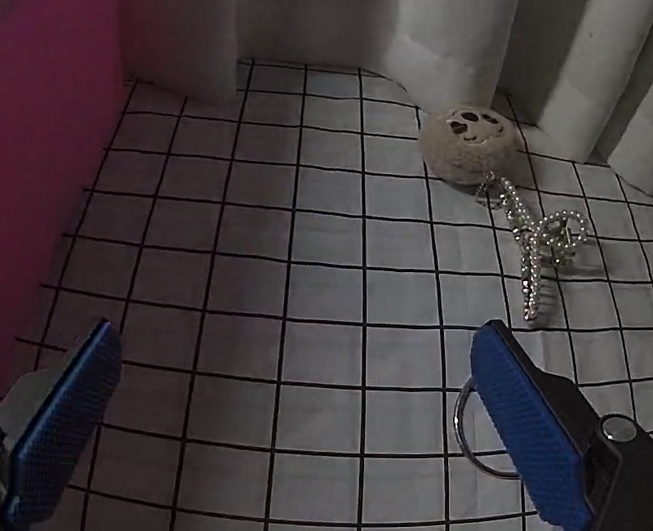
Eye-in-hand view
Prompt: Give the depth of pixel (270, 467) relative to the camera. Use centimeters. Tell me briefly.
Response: Pixel (270, 467) sits 25.0 cm from the camera.

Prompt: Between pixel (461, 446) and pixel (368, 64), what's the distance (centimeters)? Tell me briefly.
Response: Straight-line distance, pixel (461, 446) to pixel (368, 64): 31.6 cm.

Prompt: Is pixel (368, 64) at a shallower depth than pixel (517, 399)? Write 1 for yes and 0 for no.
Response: 0

